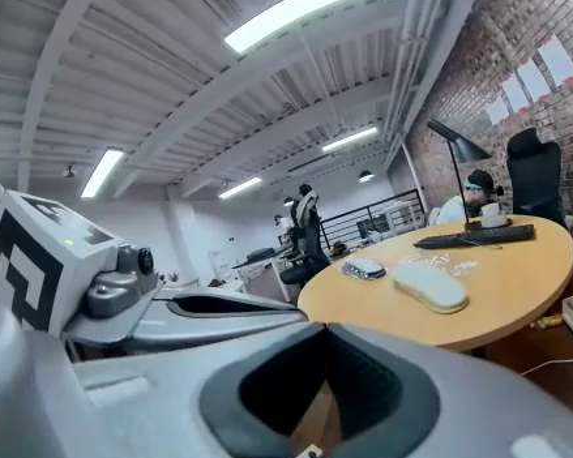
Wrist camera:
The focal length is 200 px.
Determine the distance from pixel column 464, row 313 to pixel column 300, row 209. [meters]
2.14 m.

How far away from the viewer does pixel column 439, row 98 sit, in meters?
2.08 m.

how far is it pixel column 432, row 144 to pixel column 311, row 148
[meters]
3.04 m.

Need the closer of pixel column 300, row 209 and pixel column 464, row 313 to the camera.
Pixel column 464, row 313.

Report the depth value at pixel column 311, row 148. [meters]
5.05 m.

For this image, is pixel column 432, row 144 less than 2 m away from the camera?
No.

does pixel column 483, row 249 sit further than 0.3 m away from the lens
Yes.

